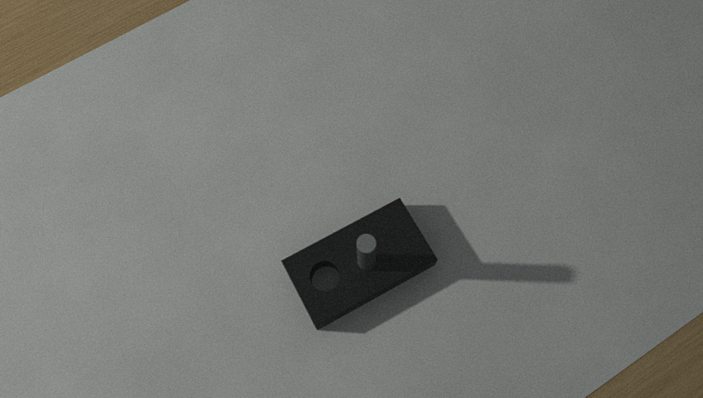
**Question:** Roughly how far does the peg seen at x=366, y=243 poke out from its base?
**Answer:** About 3.7 cm

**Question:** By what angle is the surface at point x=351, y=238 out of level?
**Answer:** About 0 degrees

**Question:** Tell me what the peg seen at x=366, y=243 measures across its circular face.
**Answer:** About 0.9 cm

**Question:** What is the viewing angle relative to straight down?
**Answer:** About 20 degrees

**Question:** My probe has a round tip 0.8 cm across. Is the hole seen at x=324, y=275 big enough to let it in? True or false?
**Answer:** True

